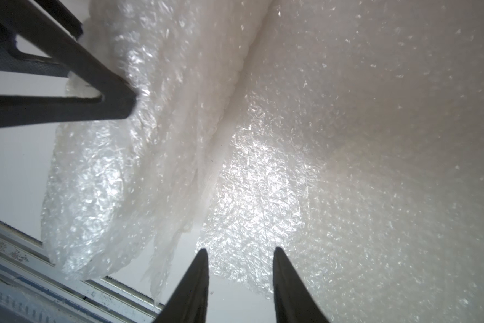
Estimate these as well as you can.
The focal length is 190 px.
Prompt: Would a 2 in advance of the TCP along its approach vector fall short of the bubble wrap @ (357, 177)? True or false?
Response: True

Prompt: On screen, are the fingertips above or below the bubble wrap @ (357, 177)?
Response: The fingertips appear below the bubble wrap @ (357, 177) in the shot.

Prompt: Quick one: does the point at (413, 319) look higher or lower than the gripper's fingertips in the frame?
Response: The point at (413, 319) is lower in the frame.

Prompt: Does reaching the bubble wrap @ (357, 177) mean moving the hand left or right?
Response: Right, judging by the image.

